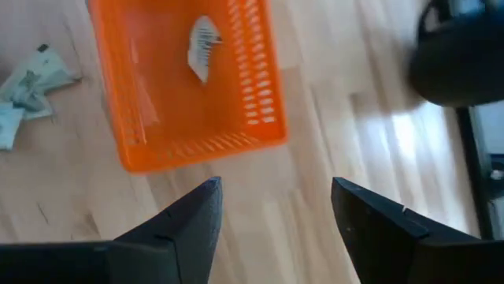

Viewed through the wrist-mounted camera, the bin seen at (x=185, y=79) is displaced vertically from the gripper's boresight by 3.1 centimeters up.
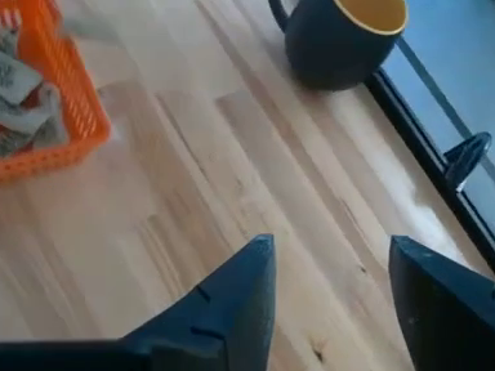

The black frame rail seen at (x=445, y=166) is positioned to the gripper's right.
